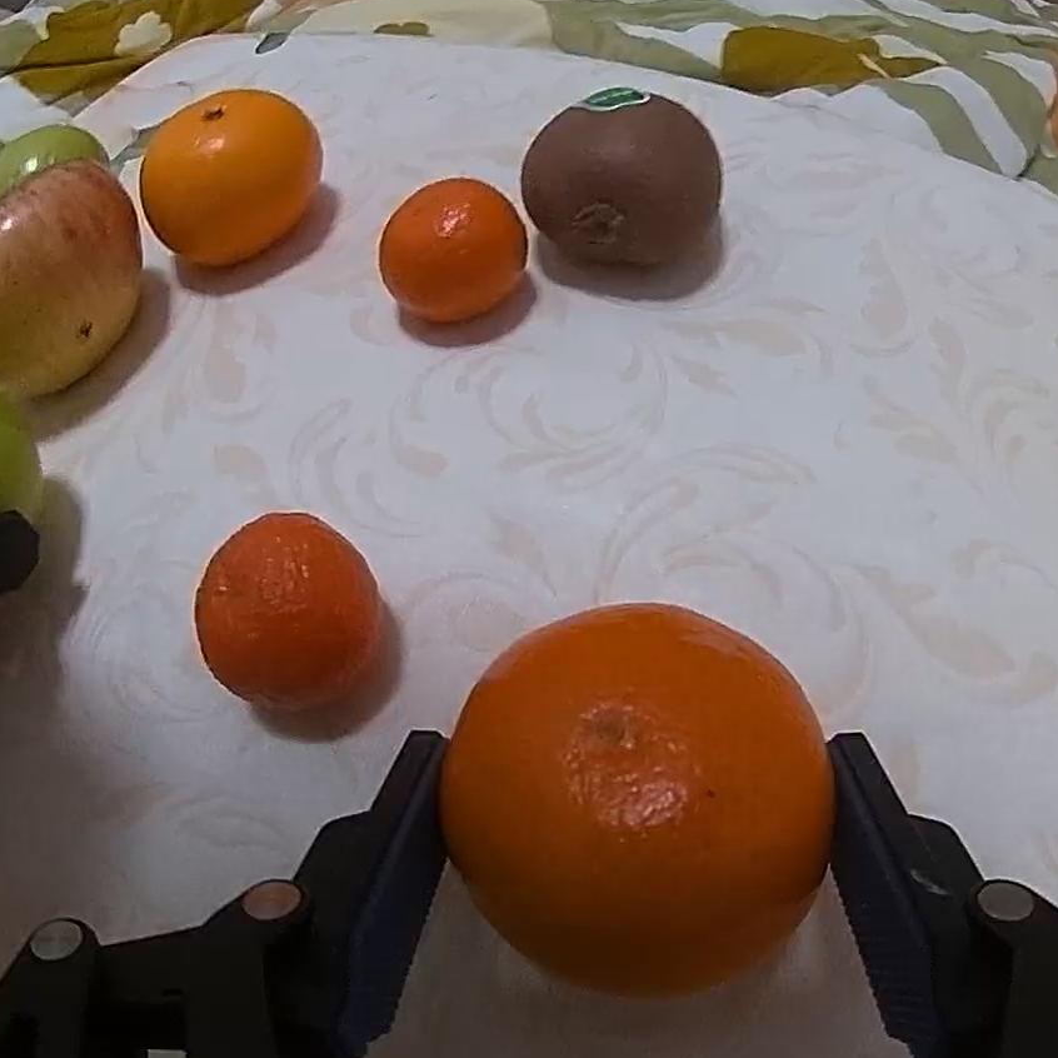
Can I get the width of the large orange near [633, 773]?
Something like 52 mm.
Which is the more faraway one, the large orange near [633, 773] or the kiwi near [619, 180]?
I think the kiwi.
